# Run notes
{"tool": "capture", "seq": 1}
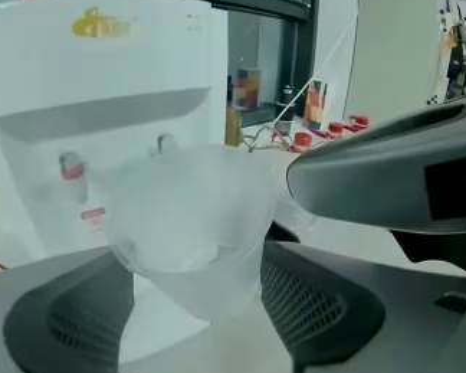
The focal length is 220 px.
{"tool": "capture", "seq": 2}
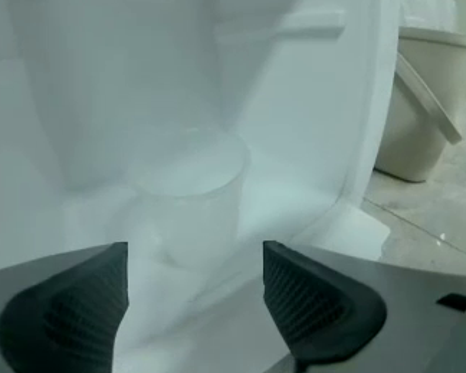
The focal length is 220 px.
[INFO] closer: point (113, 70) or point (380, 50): Point (380, 50)
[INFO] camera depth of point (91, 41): 132 millimeters
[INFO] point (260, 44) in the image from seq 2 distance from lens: 169 millimeters
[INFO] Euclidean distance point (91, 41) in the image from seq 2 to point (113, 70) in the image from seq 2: 34 millimeters
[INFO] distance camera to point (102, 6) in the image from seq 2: 121 millimeters
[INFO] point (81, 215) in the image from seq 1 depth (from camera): 257 millimeters
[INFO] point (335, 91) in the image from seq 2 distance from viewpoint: 151 millimeters
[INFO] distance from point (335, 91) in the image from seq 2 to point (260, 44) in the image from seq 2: 79 millimeters
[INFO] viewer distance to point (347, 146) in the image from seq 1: 87 millimeters
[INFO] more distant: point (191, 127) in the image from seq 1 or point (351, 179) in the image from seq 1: Point (191, 127) in the image from seq 1
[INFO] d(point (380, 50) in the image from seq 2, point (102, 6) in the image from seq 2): 220 millimeters
